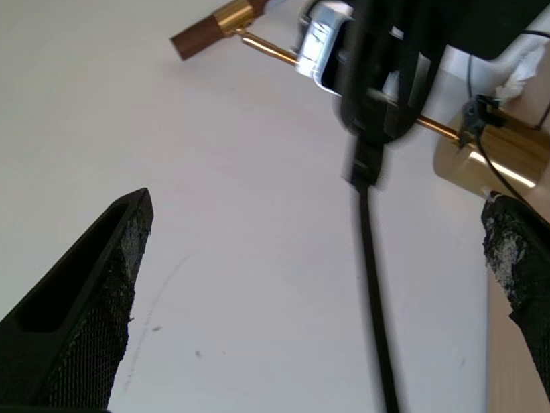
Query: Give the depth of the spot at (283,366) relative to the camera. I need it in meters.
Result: 0.457 m
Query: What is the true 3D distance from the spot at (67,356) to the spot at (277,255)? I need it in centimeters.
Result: 45.5 cm
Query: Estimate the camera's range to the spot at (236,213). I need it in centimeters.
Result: 53.8 cm
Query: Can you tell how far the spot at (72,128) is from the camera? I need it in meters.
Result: 0.533 m
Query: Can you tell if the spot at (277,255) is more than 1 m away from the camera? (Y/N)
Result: N
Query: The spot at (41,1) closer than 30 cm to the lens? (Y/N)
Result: N
